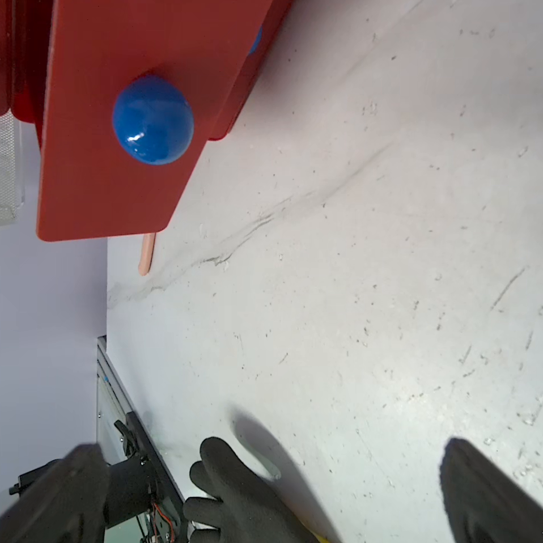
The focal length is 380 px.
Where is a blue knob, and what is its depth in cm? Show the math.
Pixel: (154, 117)
Edges: (125, 149), (181, 93)
Span in the image = sqrt((181 - 125)**2 + (149 - 93)**2) = 79 px
Actual span ~ 3.1 cm
Distance from the camera = focal length * actual span / span in the image = 380 * 3.1 / 79 = 14.9 cm
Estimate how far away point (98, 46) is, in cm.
13.6
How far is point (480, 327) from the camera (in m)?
0.162
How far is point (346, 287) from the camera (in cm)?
22.2
